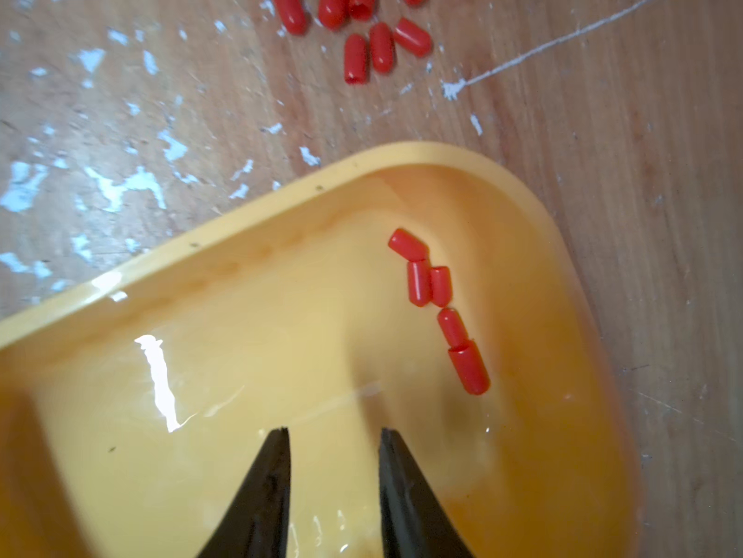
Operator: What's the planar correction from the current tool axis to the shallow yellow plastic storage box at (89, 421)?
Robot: left: 0.118 m, down: 0.033 m
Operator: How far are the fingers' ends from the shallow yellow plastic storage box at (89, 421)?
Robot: 0.128 m
